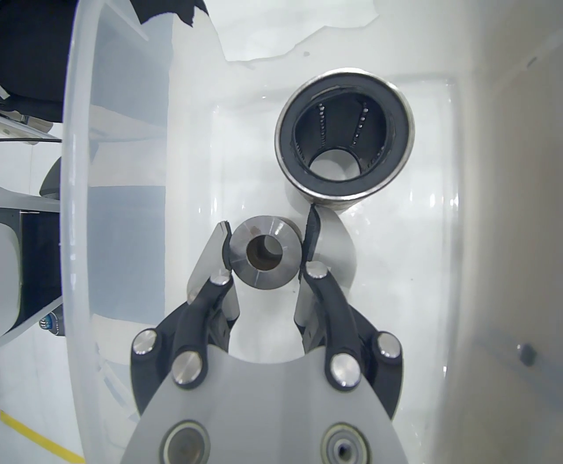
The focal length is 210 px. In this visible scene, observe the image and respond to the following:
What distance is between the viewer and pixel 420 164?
0.131 meters

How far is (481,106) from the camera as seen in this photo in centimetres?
11.2

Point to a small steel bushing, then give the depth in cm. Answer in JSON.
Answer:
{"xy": [264, 259], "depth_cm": 11.1}

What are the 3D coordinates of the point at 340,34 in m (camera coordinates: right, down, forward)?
(0.041, -0.121, 0.128)

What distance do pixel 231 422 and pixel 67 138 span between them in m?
0.111

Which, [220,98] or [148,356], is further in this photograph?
[220,98]

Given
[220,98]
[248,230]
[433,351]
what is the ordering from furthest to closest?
[220,98] > [433,351] > [248,230]

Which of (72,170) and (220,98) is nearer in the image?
(72,170)

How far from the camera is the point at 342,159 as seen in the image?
5.59 inches

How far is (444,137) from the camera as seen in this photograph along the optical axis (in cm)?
12.7

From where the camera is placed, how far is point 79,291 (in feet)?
0.255

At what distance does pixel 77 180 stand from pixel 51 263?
53.6cm

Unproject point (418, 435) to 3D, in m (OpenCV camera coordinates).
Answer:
(0.099, 0.148, 0.130)

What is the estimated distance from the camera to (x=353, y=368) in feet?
0.183

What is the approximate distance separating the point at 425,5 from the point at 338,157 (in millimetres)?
98

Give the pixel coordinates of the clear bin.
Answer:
[75, 175]

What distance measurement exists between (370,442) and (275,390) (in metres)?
0.024

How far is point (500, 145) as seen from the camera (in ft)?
0.362

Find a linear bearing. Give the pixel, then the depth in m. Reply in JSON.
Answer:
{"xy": [345, 140], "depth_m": 0.121}

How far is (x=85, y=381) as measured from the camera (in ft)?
0.254
